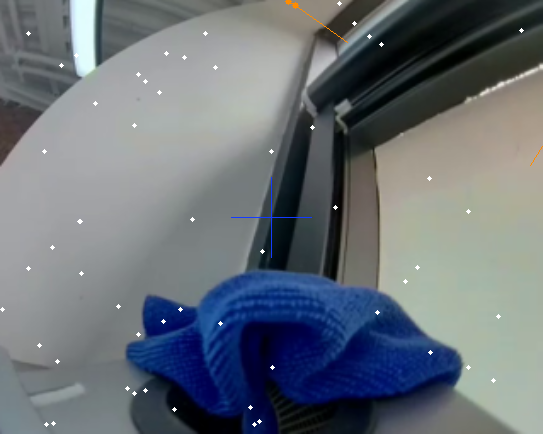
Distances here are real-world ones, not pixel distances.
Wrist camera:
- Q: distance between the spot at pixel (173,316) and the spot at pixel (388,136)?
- About 27.1 cm
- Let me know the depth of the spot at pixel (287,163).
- About 21.4 cm
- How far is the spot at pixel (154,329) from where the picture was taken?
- About 7.5 cm
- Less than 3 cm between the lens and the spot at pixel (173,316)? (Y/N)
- N
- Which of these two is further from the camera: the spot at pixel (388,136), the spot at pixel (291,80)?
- The spot at pixel (291,80)
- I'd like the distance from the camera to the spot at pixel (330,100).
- About 19.9 cm
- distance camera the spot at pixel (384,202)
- About 19.0 cm
